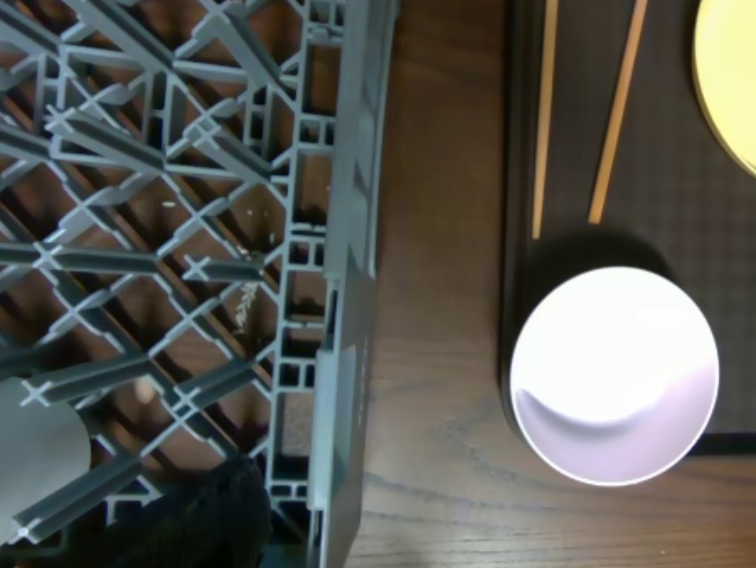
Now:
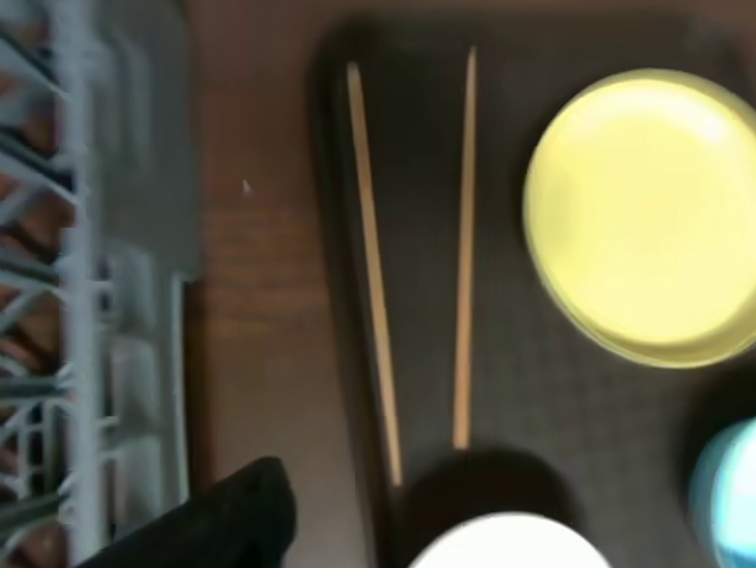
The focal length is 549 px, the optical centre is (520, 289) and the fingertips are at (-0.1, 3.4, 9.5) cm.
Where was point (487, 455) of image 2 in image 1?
[614, 235]
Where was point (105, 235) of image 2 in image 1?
out of view
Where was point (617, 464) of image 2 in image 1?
[722, 275]
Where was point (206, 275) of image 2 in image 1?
[403, 19]
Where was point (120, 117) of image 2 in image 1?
out of view
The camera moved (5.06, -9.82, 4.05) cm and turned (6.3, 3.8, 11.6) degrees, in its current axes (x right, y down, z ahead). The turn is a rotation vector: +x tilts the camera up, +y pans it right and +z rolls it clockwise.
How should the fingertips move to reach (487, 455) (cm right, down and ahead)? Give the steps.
In image 1: (614, 235)
Lens distortion: small
Without the rotation = (614, 235) rotated by (-6.3, -3.8, -11.6) degrees = (570, 281)
Shift in y = 281 − 455 = -174 px
Pixels from centre = 281 − 289 = -8 px
Depth = (focal length × move down − pixels from centre × move ahead) / shift = (549 × (-9.82) − (-8) × 4.05) / (-174) = (-5391.18 − (-32.4)) / (-174) = -5358.78 / (-174) = 30.8 cm
Right of the camera = (x − centre x) × depth / focal length = (487 − 520) × 30.8 / 549 = -1.9 cm
Down from the camera = (y − centre y) × depth / focal length = (455 − 289) × 30.8 / 549 = 9.3 cm
Offset = (right, down, depth) − fingertips = (-1.9, 9.3, 30.8) − (-0.1, 3.4, 9.5) = (-1.8, 5.9, 21.3) cm
Between the fingers? no
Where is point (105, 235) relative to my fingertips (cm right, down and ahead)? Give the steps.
In image 1: out of view, so can't triangulate
Depth by eye ≈ 20.4 cm
Right of the camera ≈ -15.7 cm
Down from the camera ≈ -2.1 cm
Offset = (right, down, depth) − fingertips = (-15.7, -2.1, 20.4) − (-0.1, 3.4, 9.5) = (-15.6, -5.5, 10.9) cm
Between the fingers? no
